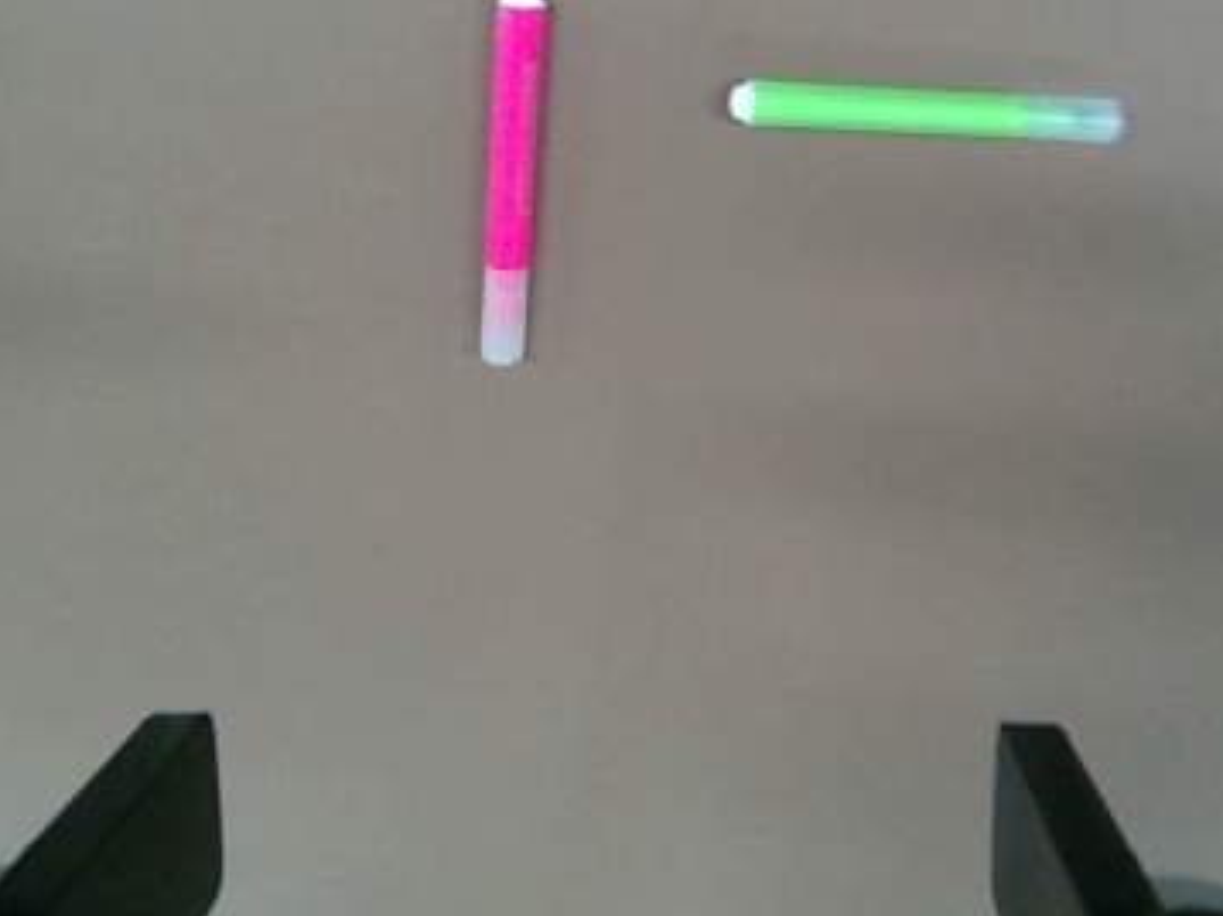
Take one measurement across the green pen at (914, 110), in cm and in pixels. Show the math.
Physical size ≈ 13.7 cm
Edges: (728, 102), (1121, 120)
Size in the image = √((1121 - 728)² + (120 - 102)²) = 393 px
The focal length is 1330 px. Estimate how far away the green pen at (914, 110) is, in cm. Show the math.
Depth = focal length · physical size / size in the image = 1330 · 13.7 / 393 = 46.4 cm
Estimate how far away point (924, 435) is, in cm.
49.3
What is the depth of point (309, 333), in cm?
48.0
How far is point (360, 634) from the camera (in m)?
0.516
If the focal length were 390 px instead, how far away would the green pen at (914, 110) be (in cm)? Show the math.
Depth = focal length · physical size / size in the image = 390 · 13.7 / 393 = 13.6 cm
